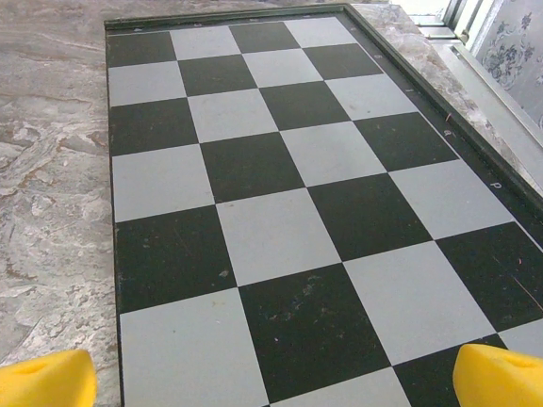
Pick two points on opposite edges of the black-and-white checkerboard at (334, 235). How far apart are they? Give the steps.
Physical size ≈ 16.1 cm
Endpoints: (116, 245), (519, 227)
Size in pixels = √((519 - 116)² + (245 - 227)²) = 403 px
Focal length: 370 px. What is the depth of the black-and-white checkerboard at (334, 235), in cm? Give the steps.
Distance = focal length × physical size / size in pixels = 370 × 16.1 / 403 = 14.8 cm
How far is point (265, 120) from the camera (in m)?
0.189
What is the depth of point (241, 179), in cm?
16.2
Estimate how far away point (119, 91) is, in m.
0.199
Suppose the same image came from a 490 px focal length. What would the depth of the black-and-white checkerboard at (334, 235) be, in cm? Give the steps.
Distance = focal length × physical size / size in pixels = 490 × 16.1 / 403 = 19.6 cm
